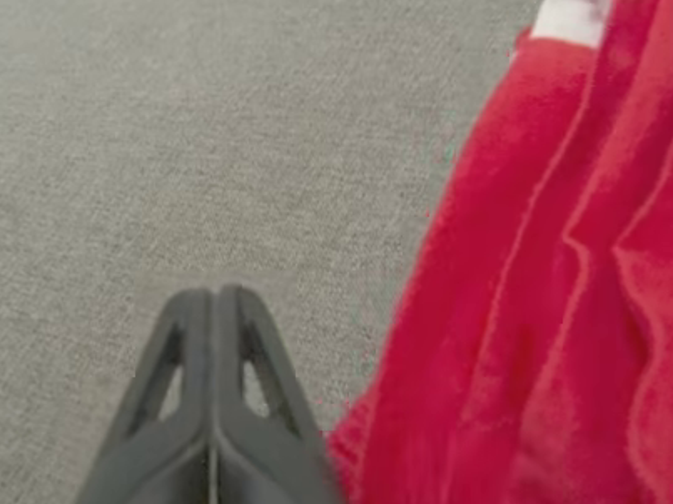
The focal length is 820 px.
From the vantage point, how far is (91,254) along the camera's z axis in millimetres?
214

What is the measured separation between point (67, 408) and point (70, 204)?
7.8cm

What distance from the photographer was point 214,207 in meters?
0.211

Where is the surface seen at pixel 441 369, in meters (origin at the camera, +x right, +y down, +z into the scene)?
(0.015, 0.017, 0.122)

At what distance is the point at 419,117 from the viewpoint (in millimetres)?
210

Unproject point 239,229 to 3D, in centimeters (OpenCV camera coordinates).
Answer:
(-2.4, -0.6, 20.0)

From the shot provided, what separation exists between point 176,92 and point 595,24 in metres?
0.155

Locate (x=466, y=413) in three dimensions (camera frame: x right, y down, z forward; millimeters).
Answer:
(17, 22, 112)

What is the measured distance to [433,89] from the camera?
217mm

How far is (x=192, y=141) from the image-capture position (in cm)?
23.7

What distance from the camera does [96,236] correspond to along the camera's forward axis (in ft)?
0.720

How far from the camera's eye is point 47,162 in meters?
0.258

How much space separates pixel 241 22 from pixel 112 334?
0.139 metres

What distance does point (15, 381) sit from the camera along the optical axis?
190 mm

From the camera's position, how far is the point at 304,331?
0.562ft

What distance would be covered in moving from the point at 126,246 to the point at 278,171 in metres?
0.045
